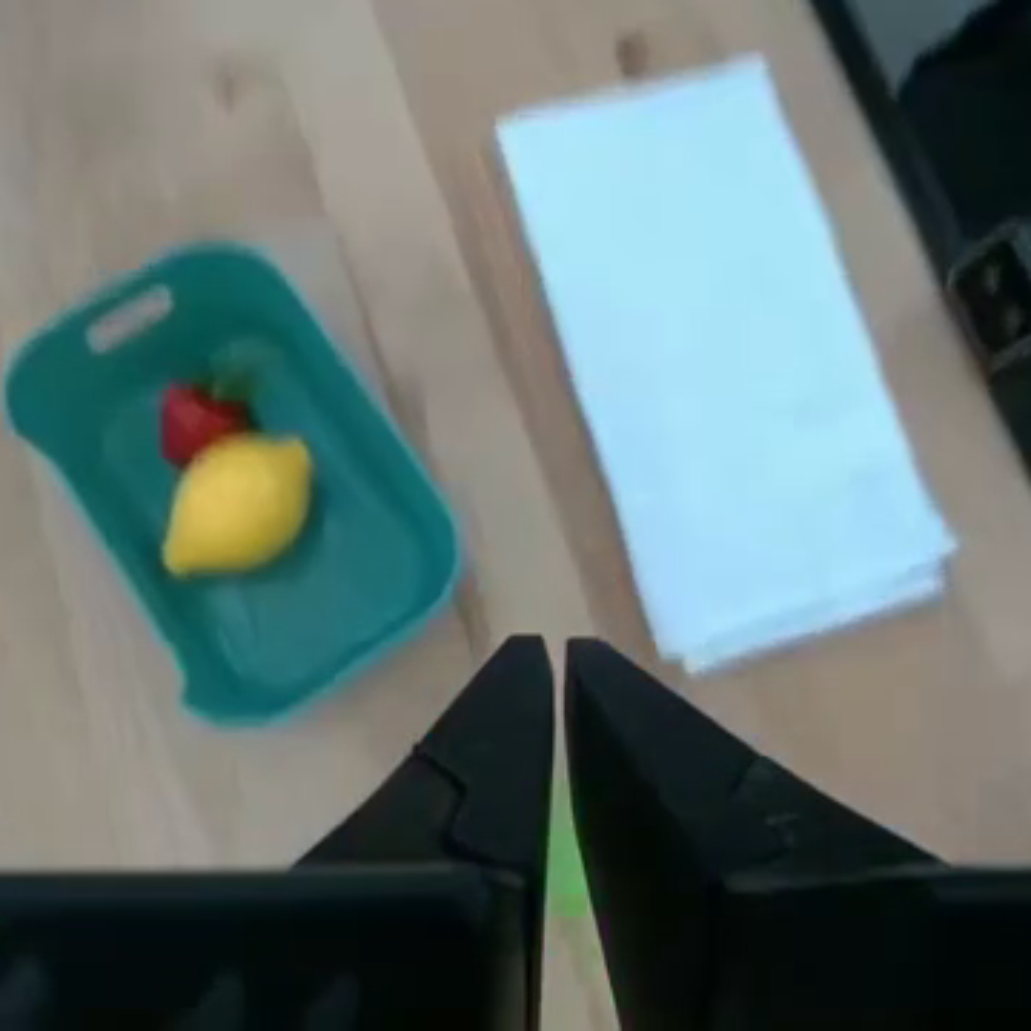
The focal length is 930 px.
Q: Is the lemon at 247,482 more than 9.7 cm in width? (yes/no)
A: No
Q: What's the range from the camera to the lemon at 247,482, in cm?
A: 31.5 cm
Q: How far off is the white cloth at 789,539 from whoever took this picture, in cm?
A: 33.8 cm
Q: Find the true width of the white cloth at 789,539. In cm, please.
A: 11.5 cm
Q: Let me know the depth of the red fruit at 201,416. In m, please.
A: 0.329 m
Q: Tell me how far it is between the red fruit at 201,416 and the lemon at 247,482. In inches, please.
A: 1.3 in
